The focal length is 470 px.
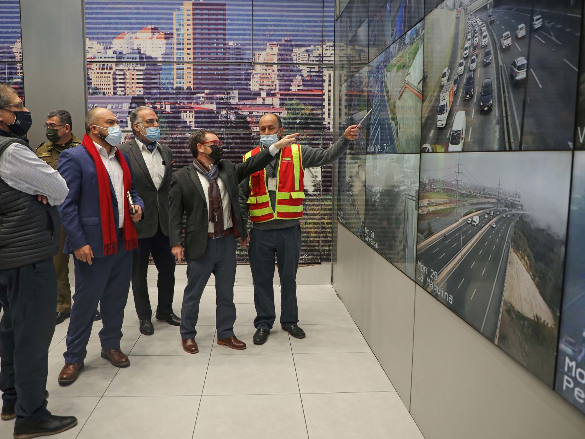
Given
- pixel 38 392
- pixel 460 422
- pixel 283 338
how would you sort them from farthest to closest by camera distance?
pixel 283 338, pixel 38 392, pixel 460 422

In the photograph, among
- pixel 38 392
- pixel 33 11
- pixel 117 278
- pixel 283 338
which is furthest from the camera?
pixel 33 11

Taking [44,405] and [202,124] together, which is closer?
[44,405]

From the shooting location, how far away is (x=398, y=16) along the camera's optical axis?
9.15 feet

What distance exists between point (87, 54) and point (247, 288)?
298 cm

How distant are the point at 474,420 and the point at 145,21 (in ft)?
15.5

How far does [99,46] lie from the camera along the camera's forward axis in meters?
4.82

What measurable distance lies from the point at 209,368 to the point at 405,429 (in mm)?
1349

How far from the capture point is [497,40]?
5.25 feet

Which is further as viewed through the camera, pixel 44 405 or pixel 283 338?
pixel 283 338

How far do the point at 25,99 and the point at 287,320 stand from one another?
3540 millimetres

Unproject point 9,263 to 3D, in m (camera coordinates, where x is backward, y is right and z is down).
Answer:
(-2.12, -1.30, 0.20)

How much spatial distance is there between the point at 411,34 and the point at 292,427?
86.4 inches

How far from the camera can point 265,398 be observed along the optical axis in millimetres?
2745

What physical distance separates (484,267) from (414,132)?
3.28 ft

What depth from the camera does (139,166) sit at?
11.6 ft

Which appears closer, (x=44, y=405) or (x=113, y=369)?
(x=44, y=405)

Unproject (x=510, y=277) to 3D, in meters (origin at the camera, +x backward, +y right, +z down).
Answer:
(-1.53, 0.70, 0.19)

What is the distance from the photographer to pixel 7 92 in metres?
2.18

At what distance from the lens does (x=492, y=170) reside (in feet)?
5.39

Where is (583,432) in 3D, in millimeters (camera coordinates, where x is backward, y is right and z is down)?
(-1213, 741, 543)

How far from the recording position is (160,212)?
143 inches

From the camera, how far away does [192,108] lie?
4980 millimetres
